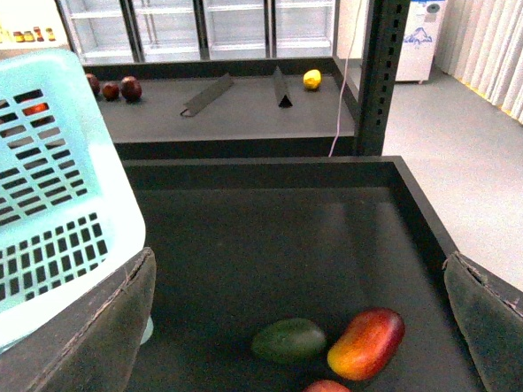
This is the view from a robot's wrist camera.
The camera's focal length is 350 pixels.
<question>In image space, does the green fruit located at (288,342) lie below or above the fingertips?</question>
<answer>The green fruit located at (288,342) appears below the fingertips in the camera image.</answer>
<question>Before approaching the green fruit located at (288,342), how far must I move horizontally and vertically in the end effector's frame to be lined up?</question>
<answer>Move the gripper 1.5 cm right and 33.8 cm down.</answer>
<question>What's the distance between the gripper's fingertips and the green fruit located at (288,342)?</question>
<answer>That's about 40.2 cm.</answer>
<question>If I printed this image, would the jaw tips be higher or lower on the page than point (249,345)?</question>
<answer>In the image, the jaw tips appear higher than point (249,345).</answer>
